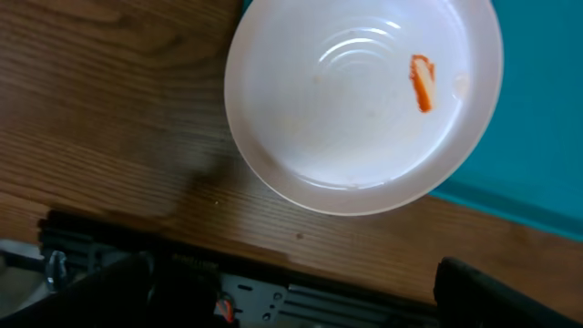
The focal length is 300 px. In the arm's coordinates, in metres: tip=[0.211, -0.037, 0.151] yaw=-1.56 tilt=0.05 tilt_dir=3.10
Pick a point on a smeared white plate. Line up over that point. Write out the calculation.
Smeared white plate: at (354, 108)
Where the gripper would land: (293, 119)
Offset right in the image ≈ 0.045 m
Offset up in the image ≈ 0.008 m
Image right, in the arm's axes = (cos(yaw), sin(yaw)) = (cos(-1.56), sin(-1.56)) = (0.011, -1.000)
Image up, in the arm's axes = (-sin(yaw), cos(yaw)) = (1.000, 0.011)
Move = offset right × image right + offset up × image up = 0.045 × (0.011, -1.000) + 0.008 × (1.000, 0.011) = (0.008, -0.045) m
Goal = tip + move = (0.211, -0.037) + (0.008, -0.045) = (0.219, -0.082) m
Length of the move = √(0.008² + (-0.045)²) = 0.046 m
Lined up before moving (within 0.02 m)? 0.046 ≥ 0.02, so no
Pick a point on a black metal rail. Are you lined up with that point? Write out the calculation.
Black metal rail: at (272, 296)
Where the gripper would land: (293, 119)
Offset right in the image ≈ -0.019 m
Offset up in the image ≈ -0.200 m
Image right, in the arm's axes = (cos(yaw), sin(yaw)) = (cos(-1.56), sin(-1.56)) = (0.011, -1.000)
Image up, in the arm's axes = (-sin(yaw), cos(yaw)) = (1.000, 0.011)
Move = offset right × image right + offset up × image up = -0.019 × (0.011, -1.000) + (-0.200) × (1.000, 0.011) = (-0.200, 0.017) m
Goal = tip + move = (0.211, -0.037) + (-0.200, 0.017) = (0.011, -0.020) m
Length of the move = √((-0.200)² + 0.017²) = 0.201 m
Lined up (within 0.02 m)? 0.201 ≥ 0.02, so no
